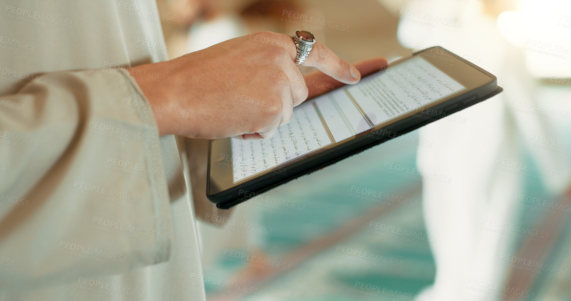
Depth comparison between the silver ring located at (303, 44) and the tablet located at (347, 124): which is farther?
The tablet, by depth.
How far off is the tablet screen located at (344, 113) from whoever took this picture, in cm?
The tablet screen located at (344, 113) sits about 28.3 cm away.
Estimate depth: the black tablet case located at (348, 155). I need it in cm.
Looks like 24.5 cm.
